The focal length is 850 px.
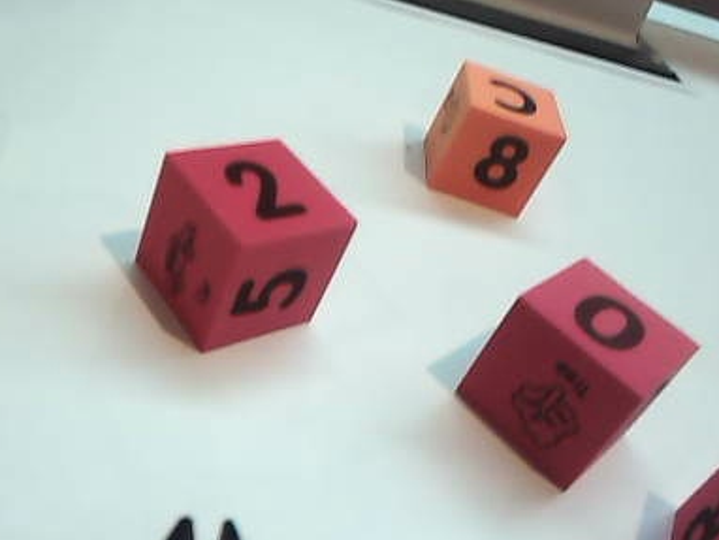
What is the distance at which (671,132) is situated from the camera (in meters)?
0.61

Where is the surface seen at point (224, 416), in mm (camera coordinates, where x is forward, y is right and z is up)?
(276, -43, -47)

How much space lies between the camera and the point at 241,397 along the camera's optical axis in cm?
28.5

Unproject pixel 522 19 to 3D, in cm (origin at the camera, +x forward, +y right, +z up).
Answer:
(69.5, 13.2, 20.3)

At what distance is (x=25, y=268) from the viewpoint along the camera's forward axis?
29.1 centimetres

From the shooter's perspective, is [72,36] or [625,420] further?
[72,36]

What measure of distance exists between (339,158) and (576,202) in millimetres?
143

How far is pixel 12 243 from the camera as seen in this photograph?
297mm

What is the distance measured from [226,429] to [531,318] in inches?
4.27

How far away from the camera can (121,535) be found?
0.762 feet

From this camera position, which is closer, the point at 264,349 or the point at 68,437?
the point at 68,437

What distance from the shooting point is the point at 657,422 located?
360 mm

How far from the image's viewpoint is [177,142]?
0.38m

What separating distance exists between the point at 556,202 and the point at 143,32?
0.797 ft

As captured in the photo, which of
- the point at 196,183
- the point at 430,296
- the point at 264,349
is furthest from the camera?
the point at 430,296

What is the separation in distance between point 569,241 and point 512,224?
32mm

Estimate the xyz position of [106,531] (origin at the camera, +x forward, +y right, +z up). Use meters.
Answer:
(0.232, -0.068, -0.071)

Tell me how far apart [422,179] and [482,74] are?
6.2 cm

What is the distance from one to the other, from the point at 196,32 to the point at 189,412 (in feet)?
0.89

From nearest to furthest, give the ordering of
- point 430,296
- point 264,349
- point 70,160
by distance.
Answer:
point 264,349
point 70,160
point 430,296

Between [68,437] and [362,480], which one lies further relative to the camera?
[362,480]

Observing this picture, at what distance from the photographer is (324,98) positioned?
18.45 inches

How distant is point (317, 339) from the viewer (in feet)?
1.05
